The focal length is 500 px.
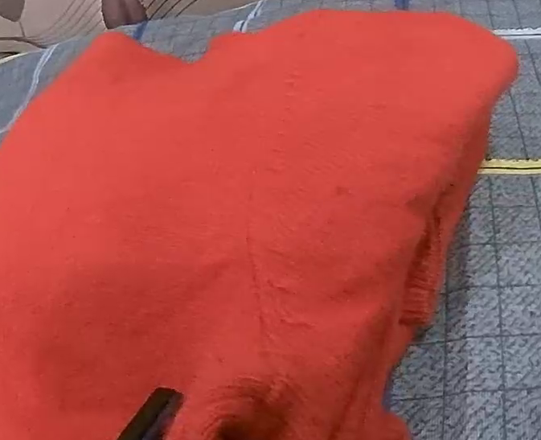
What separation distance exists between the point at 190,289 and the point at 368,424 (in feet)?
0.170

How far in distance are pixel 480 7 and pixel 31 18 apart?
0.419 meters

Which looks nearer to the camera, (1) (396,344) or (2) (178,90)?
(1) (396,344)

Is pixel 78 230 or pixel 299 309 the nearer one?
pixel 299 309

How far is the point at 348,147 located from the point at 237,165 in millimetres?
32

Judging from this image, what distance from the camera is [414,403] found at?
12.0cm

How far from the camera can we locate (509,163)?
171 millimetres

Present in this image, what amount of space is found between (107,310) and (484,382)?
0.100m

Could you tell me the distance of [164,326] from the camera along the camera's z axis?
11.6 centimetres

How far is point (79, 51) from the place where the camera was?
391 millimetres

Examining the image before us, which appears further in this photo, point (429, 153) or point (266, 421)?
point (429, 153)

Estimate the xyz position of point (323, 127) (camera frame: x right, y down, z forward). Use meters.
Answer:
(0.014, -0.025, 0.134)

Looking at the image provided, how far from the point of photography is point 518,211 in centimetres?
15.3

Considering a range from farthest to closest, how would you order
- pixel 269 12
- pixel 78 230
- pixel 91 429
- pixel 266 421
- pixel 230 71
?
pixel 269 12 → pixel 230 71 → pixel 78 230 → pixel 91 429 → pixel 266 421

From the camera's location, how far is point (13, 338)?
0.413 ft

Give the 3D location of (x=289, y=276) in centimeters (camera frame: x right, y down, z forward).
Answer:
(0.4, 1.2, 10.8)

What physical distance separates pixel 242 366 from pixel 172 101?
0.380ft

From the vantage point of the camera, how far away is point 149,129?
6.57 inches

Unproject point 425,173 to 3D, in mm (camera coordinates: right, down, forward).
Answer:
(37, -12, 115)

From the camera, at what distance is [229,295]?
0.111 meters

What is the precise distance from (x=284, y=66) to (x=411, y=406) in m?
0.117

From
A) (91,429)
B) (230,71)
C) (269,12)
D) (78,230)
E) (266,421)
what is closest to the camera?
(266,421)

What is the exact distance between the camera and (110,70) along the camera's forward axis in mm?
221
